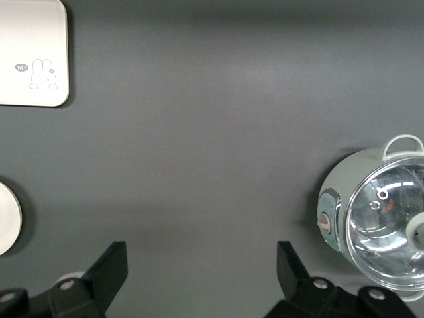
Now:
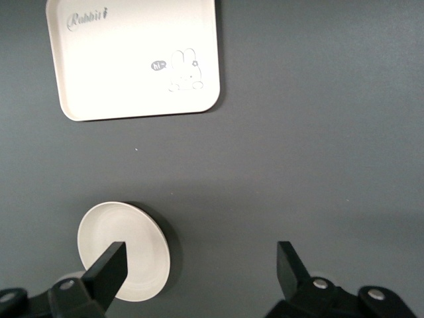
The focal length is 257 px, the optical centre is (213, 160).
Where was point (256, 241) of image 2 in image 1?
[92, 205]
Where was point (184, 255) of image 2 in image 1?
[36, 218]
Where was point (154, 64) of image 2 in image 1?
[17, 66]
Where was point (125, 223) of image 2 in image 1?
out of view
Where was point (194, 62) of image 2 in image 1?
[51, 70]
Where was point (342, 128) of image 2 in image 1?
[149, 128]
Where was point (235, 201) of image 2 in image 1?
[78, 175]
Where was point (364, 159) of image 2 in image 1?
[162, 149]
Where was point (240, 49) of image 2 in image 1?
[85, 66]
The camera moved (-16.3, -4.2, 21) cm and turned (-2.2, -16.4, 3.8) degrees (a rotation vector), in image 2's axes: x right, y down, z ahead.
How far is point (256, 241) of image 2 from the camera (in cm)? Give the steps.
Same point in image 1: (92, 205)
Lens distortion: small
Without the rotation = (92, 205) rotated by (2.2, 16.4, -3.8) degrees = (176, 196)
Disparity in x = 176 - 256 = -80 px
Pixels from centre = 176 - 213 = -37 px
Depth = (focal length × move right - pixels from centre × move ahead) / disparity = (257 × (-16.3) - (-37) × 21) / (-80) = (-4189.1 - (-777)) / (-80) = -3412.1 / (-80) = 42.7 cm
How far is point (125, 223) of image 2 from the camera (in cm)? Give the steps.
Same point in image 1: out of view, so can't triangulate
Estimated depth ≈ 48.2 cm
